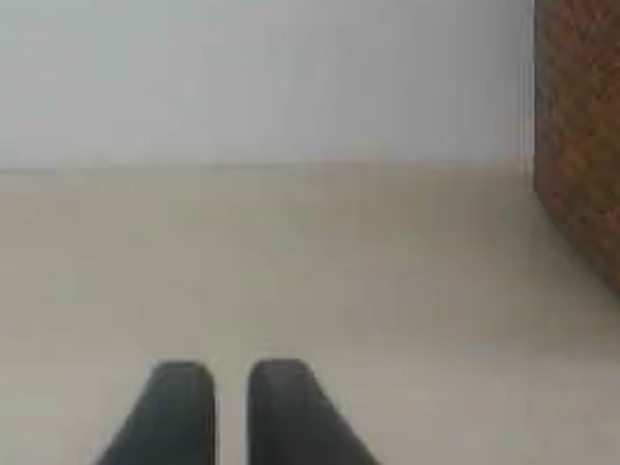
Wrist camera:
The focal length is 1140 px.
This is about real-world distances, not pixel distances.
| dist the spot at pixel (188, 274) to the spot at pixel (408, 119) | 19.3 centimetres. |
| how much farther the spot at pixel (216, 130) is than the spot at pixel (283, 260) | 10.1 centimetres. |
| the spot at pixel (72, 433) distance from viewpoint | 46.4 centimetres. |
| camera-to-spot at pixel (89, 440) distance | 46.0 centimetres. |
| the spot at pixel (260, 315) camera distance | 54.8 centimetres. |
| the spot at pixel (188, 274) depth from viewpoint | 58.3 centimetres. |
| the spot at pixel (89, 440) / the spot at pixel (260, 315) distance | 11.8 centimetres. |
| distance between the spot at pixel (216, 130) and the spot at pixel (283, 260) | 13.5 centimetres. |
